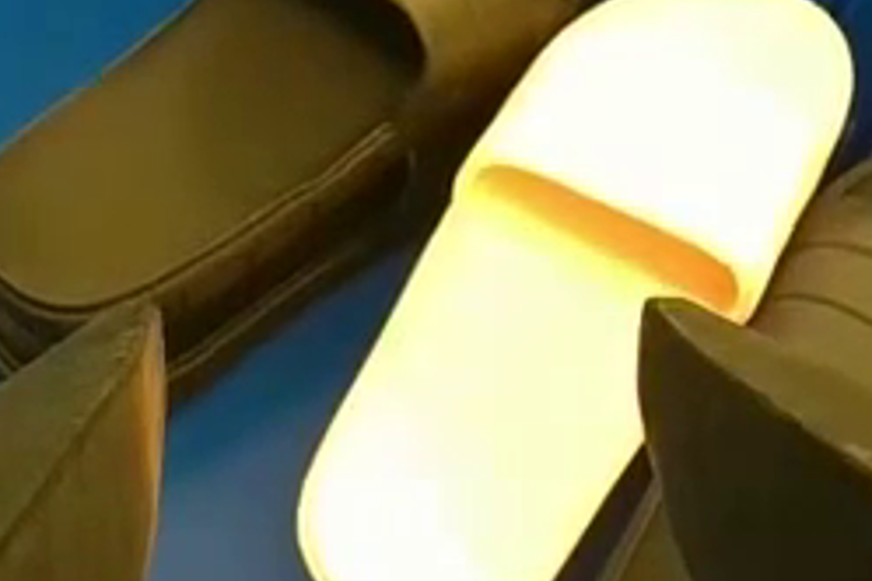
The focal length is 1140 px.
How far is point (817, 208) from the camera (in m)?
0.357
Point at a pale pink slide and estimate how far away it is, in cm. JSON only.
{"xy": [586, 299], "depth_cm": 35.0}
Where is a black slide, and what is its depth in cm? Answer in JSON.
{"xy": [253, 103], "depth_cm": 38.3}
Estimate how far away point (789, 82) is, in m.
0.370
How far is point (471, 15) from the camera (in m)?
0.364
